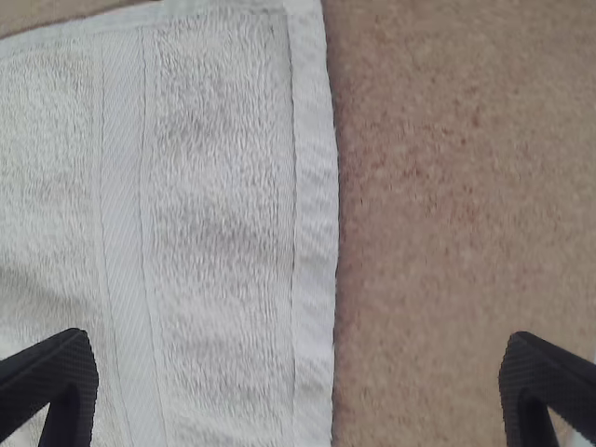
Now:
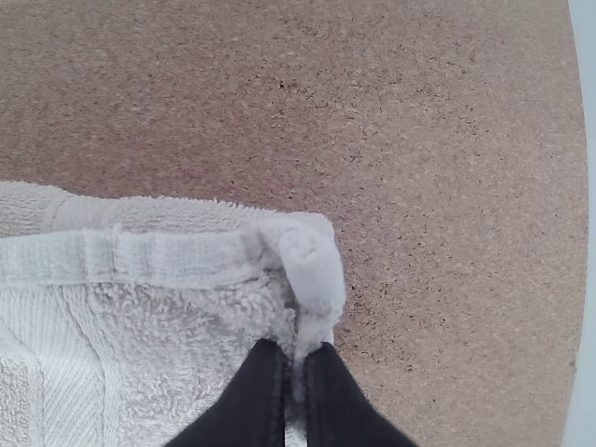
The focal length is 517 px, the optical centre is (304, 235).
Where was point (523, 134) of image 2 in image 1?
[534, 216]
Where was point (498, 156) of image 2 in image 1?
[499, 246]
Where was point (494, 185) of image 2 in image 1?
[491, 278]
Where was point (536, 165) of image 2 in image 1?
[546, 251]
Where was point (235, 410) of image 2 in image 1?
on the gripper
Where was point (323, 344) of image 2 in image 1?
on the gripper
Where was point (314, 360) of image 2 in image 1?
on the gripper
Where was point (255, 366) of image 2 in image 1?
on the gripper
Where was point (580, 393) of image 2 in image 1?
out of view
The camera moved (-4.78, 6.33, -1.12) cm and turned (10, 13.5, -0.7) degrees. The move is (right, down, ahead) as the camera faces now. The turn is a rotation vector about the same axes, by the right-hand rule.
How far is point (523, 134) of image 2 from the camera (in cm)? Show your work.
Same point in image 1: (534, 216)
Lens distortion: too large to triangulate
Estimated depth ≈ 18.3 cm
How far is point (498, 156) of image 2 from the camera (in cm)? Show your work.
Same point in image 1: (499, 246)
Lens distortion: too large to triangulate
Estimated depth ≈ 18.1 cm
